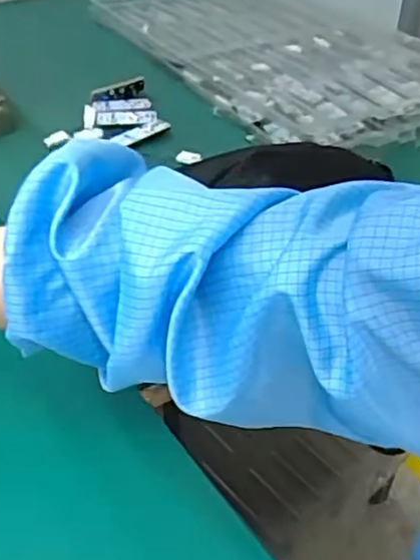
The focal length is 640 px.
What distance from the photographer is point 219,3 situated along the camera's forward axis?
99.8 cm

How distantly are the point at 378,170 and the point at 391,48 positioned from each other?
1.349 feet

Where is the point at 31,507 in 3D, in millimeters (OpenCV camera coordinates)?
(-105, 135, 387)

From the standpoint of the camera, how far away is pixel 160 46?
83.3cm

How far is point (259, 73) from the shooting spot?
31.09 inches

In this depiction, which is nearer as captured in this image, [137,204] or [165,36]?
[137,204]

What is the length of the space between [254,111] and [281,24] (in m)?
0.26

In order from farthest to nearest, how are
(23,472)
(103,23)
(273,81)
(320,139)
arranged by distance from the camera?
(103,23) → (273,81) → (320,139) → (23,472)

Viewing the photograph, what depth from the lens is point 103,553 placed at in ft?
1.20

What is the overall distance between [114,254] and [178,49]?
0.55m

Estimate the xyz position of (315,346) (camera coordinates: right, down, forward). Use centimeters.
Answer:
(4.9, 3.1, 29.7)

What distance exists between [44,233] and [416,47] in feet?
2.35

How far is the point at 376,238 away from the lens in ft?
0.90

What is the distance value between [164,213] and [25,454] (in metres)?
0.20

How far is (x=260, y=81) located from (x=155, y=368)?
1.688ft

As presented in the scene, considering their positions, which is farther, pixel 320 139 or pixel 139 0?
pixel 139 0

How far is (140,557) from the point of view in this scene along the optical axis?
0.37 metres

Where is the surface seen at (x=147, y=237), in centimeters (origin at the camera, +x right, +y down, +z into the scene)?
(-3.0, -2.1, 31.6)

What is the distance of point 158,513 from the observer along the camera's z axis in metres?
0.38

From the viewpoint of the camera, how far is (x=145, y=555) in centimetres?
36.7

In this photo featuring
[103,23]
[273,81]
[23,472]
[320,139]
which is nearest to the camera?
[23,472]

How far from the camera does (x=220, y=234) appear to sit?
0.996 ft

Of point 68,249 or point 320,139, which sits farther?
point 320,139
